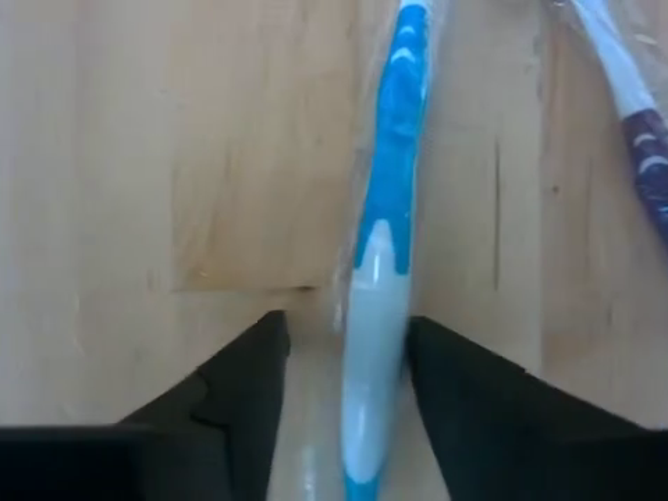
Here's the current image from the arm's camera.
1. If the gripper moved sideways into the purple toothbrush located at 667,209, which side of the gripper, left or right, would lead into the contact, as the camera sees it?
right
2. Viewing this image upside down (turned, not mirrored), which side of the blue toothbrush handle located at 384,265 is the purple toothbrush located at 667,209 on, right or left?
left
